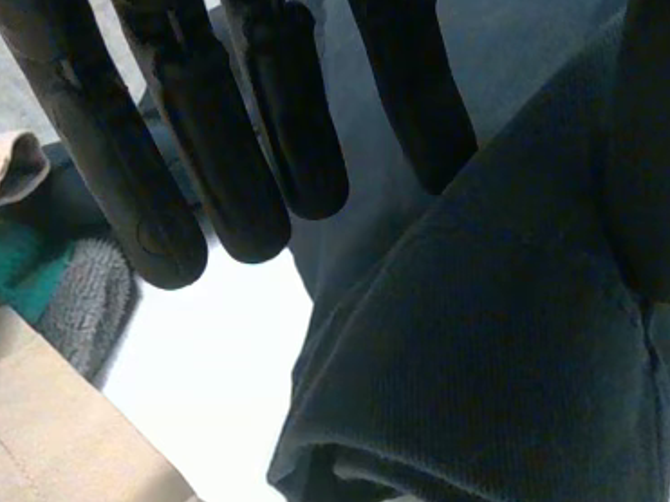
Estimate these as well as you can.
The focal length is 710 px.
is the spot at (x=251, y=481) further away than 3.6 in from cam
yes
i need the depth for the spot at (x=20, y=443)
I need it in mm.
Roughly 204 mm from the viewpoint.
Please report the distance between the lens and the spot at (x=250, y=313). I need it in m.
Maybe 0.28 m.
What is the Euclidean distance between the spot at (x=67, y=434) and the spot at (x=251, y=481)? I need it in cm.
They're about 5 cm apart.
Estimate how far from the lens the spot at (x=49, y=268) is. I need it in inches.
13 in.
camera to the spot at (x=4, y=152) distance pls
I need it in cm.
30 cm.
